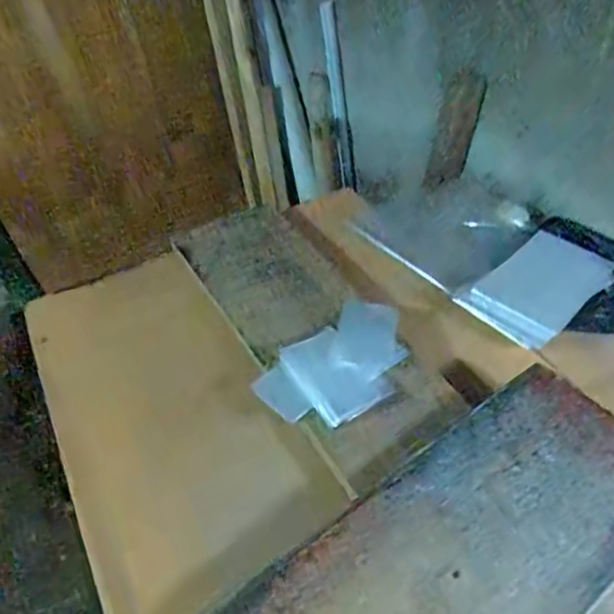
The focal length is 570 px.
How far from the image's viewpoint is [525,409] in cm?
55.6

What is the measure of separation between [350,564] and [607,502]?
226 millimetres

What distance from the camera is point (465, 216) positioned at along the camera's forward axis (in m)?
0.876

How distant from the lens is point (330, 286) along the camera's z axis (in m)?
0.732

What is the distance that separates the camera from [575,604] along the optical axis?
0.436 m

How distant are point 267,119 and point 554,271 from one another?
0.957 m

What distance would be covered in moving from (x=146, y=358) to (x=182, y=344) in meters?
0.046

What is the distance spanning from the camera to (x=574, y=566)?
0.453 metres

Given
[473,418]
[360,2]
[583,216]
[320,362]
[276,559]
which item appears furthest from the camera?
[360,2]

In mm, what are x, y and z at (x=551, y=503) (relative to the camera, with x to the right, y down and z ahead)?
(211, 170, 491)

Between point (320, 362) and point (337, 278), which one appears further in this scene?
point (337, 278)

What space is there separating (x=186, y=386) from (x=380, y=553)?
1.060 feet

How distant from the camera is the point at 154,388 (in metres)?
0.682

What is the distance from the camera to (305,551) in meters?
0.477

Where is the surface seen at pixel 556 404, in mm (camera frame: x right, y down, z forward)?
(245, 95, 557)

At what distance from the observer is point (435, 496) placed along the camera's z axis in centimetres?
49.9

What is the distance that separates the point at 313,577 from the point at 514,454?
0.213 meters

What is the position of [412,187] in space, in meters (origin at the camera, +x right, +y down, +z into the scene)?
(0.178, -0.203, 0.960)

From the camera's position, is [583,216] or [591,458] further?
[583,216]

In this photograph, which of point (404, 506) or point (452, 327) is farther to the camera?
point (452, 327)

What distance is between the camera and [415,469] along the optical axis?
20.48 inches

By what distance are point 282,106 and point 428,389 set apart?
107.1cm

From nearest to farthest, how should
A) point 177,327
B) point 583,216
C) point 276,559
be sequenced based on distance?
point 276,559 < point 177,327 < point 583,216
